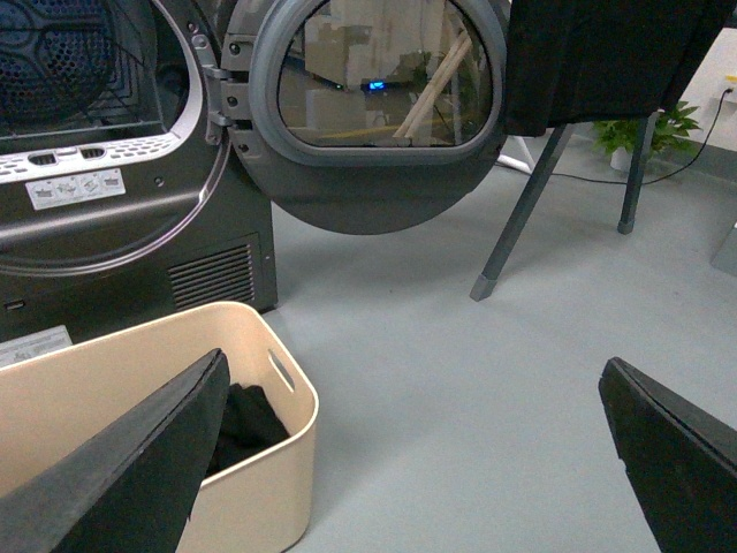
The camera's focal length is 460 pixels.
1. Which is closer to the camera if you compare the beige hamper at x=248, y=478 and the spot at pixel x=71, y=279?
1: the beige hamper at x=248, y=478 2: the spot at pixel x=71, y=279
1: the beige hamper at x=248, y=478
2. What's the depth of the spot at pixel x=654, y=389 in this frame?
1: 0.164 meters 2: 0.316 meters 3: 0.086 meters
3: 0.086 meters
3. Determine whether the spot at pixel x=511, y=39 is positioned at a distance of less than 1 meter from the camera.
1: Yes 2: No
1: Yes
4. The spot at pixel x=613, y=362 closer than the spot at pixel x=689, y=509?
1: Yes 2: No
2: No
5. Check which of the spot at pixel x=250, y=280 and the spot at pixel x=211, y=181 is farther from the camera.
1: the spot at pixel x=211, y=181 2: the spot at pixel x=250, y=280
2: the spot at pixel x=250, y=280
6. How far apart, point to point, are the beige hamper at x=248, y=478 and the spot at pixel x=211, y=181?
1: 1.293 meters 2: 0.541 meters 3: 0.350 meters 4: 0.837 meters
2: 0.541 meters
